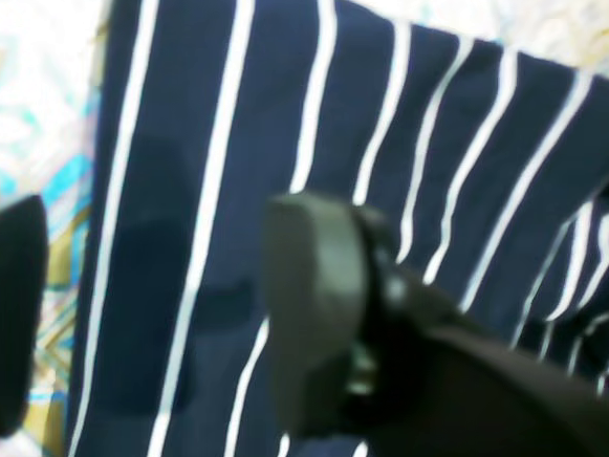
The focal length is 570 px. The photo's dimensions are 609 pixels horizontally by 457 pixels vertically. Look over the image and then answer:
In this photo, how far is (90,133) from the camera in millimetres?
171

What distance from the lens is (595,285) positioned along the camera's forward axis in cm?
30.1

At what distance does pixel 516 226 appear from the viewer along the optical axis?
27.4cm

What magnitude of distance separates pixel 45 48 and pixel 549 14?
23.6 cm

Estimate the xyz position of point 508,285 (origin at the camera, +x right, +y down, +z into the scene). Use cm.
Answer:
(8.7, 2.6, 27.5)

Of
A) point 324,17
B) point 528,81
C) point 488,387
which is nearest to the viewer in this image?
point 488,387

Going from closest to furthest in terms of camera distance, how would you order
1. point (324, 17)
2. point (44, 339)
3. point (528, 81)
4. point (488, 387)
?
1. point (488, 387)
2. point (44, 339)
3. point (324, 17)
4. point (528, 81)

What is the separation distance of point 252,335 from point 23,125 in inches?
4.19

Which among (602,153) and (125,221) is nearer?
(125,221)

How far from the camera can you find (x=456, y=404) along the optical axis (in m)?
0.080

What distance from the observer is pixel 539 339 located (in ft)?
0.962

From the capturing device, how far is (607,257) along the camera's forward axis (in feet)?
0.991

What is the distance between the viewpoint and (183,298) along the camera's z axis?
0.190 m

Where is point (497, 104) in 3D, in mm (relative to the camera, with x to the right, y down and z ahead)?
(76, -50, 260)

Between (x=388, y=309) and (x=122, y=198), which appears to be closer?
(x=388, y=309)

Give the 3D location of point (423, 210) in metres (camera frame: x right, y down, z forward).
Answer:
(0.047, -0.007, 0.253)

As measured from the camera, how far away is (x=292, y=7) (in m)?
0.204

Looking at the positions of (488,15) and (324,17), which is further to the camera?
(488,15)

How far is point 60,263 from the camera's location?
168 mm

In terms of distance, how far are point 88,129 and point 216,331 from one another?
0.267 feet

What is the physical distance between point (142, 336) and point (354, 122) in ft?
0.372

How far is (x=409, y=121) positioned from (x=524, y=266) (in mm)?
89

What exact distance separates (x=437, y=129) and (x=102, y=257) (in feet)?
0.482
